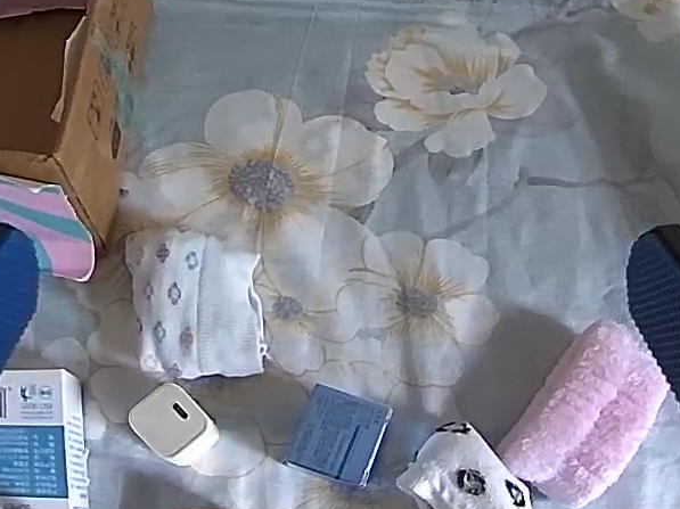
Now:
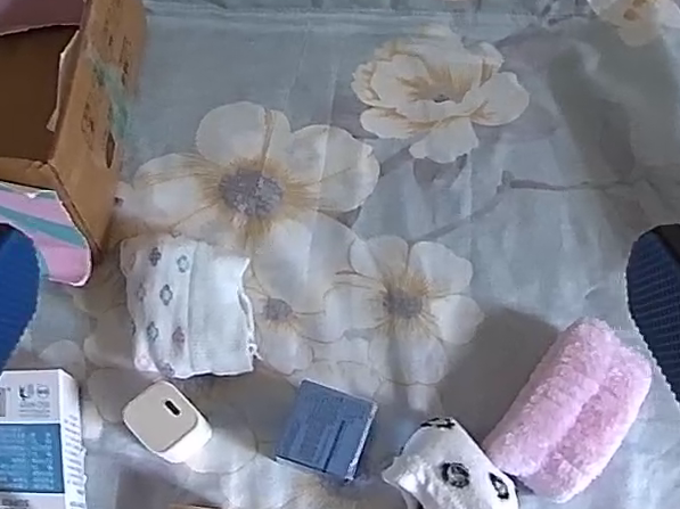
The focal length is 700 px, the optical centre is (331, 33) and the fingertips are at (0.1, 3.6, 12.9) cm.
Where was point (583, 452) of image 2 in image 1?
[601, 458]
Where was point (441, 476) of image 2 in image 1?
[456, 483]
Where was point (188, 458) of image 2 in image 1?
[195, 461]
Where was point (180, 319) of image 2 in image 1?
[189, 318]
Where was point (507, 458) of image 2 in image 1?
[523, 464]
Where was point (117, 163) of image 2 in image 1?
[123, 153]
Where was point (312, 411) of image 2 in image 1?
[326, 416]
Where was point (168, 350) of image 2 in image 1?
[175, 350]
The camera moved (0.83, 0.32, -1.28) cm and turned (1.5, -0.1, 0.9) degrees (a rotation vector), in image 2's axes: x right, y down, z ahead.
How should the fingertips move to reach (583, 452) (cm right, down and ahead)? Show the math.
Match in image 1: (601, 458)
Lens distortion: too large to triangulate
Estimated depth ~ 24.1 cm
Right of the camera ~ 10.6 cm
Down from the camera ~ 17.6 cm
From the fingertips = (right, down, depth) - fingertips = (10.6, 17.6, 24.1) - (0.1, 3.6, 12.9) = (10.5, 14.0, 11.2) cm
If I closed now, would that point be between the fingertips? no
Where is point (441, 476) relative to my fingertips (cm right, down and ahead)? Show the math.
Match in image 1: (456, 483)
Lens distortion: too large to triangulate
Estimated depth ~ 23.8 cm
Right of the camera ~ 4.4 cm
Down from the camera ~ 17.8 cm
From the fingertips = (right, down, depth) - fingertips = (4.4, 17.8, 23.8) - (0.1, 3.6, 12.9) = (4.3, 14.2, 10.9) cm
If I closed now, would that point be between the fingertips? no
